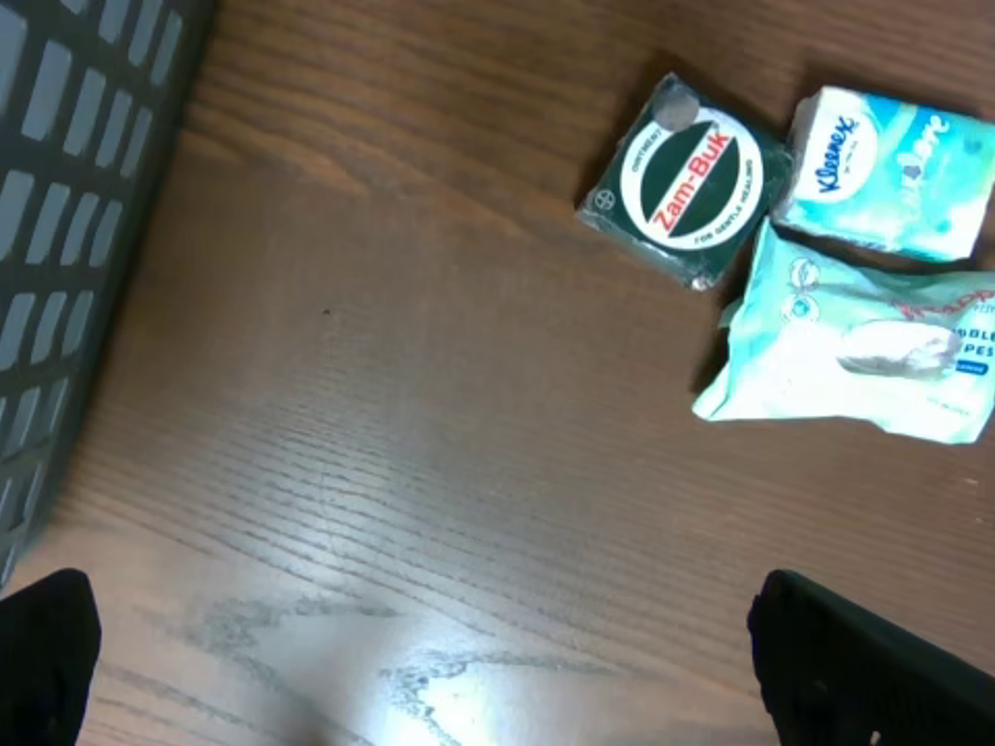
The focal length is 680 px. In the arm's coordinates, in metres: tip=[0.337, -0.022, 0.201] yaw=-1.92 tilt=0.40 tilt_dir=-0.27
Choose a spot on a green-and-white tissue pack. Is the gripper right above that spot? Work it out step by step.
Green-and-white tissue pack: at (898, 162)
Spot straight below the gripper: (431, 420)
Gap right in the image ≈ 0.180 m
Gap up in the image ≈ 0.107 m
Image right, in the arm's axes = (cos(yaw), sin(yaw)) = (cos(-1.92), sin(-1.92)) = (-0.342, -0.940)
Image up, in the arm's axes = (-sin(yaw), cos(yaw)) = (0.940, -0.342)
Move = gap right · image right + gap up · image up = 0.180 · (-0.342, -0.940) + 0.107 · (0.940, -0.342) = (0.039, -0.206) m
Target = tip + move = (0.337, -0.022) + (0.039, -0.206) = (0.376, -0.228) m
Length of the move = √(0.039² + (-0.206)²) = 0.210 m
Lined up (within 0.02 m)? 0.210 ≥ 0.02, so no
